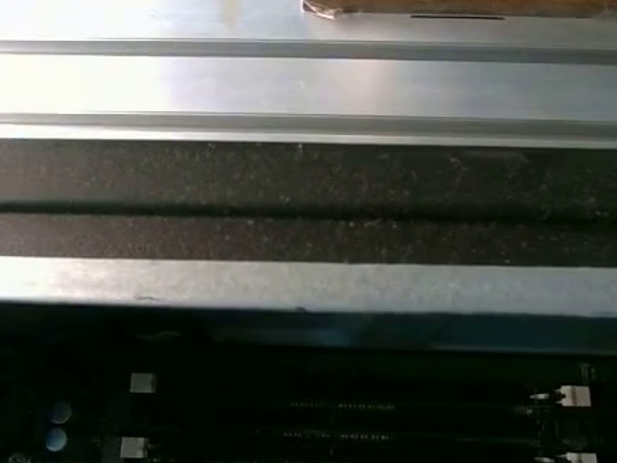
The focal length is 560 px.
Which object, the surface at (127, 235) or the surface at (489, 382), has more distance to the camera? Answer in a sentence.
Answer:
Checking the surface at (127, 235) against the surface at (489, 382), the farther from the camera turns out to be the surface at (489, 382).
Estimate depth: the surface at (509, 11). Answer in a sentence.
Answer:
In camera coordinates, the surface at (509, 11) has a depth of 26.6 centimeters.
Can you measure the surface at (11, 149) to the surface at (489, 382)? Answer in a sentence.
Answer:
Measured in 3D, the distance from the surface at (11, 149) to the surface at (489, 382) is 17.7 centimeters.
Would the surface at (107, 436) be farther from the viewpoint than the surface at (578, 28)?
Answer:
No
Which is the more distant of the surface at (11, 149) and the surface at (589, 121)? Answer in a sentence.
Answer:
Of the surface at (11, 149) and the surface at (589, 121), the more distant from the viewpoint is the surface at (589, 121).
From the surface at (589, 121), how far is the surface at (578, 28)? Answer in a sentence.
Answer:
The segment joining the surface at (589, 121) and the surface at (578, 28) has a length of 4.8 centimeters.
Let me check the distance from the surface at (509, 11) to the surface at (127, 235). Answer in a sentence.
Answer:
The Euclidean distance from the surface at (509, 11) to the surface at (127, 235) measures 25.8 centimeters.
